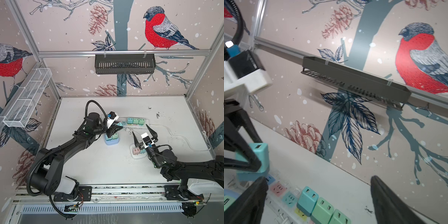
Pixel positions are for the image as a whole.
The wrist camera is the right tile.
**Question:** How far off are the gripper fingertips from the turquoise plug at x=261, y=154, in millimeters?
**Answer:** ~118 millimeters.

